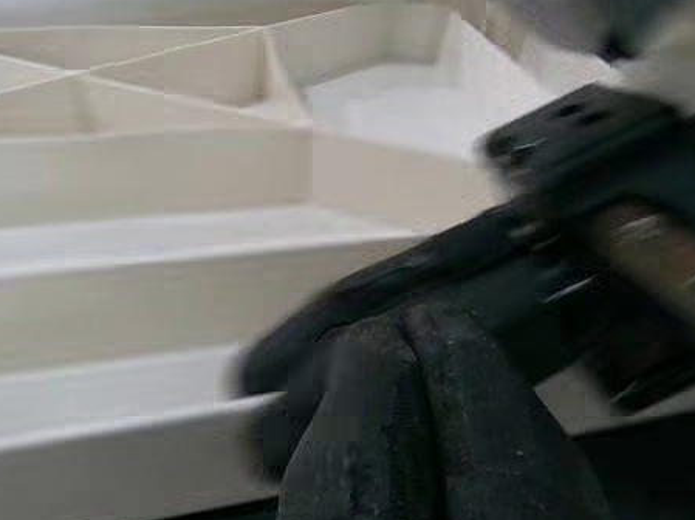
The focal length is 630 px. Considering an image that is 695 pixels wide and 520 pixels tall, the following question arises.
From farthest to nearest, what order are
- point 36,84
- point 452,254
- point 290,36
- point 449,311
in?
point 290,36 > point 36,84 > point 452,254 > point 449,311

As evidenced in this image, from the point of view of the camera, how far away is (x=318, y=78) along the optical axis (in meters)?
0.357

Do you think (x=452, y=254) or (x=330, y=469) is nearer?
(x=330, y=469)

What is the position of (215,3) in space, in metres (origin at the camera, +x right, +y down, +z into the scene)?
(-0.070, -0.137, 0.339)

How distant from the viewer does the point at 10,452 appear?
129 millimetres

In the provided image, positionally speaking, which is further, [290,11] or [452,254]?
[290,11]

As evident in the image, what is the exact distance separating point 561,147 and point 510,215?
1.7 cm

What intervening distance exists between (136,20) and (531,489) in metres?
0.331

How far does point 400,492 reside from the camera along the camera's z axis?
60 mm

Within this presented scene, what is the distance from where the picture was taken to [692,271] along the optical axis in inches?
3.91

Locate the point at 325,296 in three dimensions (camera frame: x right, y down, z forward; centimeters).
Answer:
(-0.5, 0.8, 13.6)

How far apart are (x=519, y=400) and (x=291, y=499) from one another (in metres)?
0.026

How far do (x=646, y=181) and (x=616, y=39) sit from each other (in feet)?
0.106

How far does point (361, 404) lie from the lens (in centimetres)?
6.8

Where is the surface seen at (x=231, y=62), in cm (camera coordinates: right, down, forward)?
(-5.8, -9.9, 31.8)

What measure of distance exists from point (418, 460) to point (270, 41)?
0.296 metres

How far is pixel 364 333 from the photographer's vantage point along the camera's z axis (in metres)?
0.084

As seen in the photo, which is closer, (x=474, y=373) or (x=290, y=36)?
(x=474, y=373)

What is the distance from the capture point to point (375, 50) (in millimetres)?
374

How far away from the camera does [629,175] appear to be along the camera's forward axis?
121mm

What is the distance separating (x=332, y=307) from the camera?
0.434 feet

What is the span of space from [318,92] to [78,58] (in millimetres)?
122

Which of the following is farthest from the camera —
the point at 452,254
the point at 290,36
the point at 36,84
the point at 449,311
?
the point at 290,36
